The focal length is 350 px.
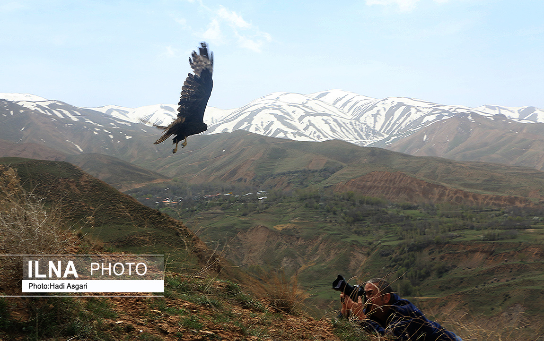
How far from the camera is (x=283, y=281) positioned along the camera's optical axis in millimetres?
4871

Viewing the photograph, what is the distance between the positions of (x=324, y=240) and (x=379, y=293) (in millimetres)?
37739

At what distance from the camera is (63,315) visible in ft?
9.15

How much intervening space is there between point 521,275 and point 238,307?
3474 cm

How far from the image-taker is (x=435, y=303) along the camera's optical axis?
90.2 feet

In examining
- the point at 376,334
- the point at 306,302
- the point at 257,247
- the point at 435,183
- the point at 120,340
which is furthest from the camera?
the point at 435,183

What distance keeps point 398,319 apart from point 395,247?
118 ft

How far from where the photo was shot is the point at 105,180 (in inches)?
2458

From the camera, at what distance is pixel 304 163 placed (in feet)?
257

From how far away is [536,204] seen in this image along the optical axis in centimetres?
5169

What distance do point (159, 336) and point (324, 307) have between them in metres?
15.4

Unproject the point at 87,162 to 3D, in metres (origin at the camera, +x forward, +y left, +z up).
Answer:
(68.62, 35.91, 1.61)

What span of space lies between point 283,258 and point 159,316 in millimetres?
34784

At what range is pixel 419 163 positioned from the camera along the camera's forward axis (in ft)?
258

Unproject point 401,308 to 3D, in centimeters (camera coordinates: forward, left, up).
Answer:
(368, -135, -144)

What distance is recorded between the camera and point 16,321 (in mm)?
2645

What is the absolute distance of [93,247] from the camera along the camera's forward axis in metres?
5.24

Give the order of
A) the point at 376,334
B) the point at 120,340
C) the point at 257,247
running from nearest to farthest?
the point at 120,340 → the point at 376,334 → the point at 257,247

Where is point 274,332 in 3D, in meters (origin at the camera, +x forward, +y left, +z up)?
(3.59, -0.03, -1.65)

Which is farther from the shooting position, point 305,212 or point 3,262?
point 305,212

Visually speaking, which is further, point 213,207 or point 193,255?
point 213,207

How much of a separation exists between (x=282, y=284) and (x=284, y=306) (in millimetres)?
317

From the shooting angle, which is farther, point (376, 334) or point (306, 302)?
point (306, 302)
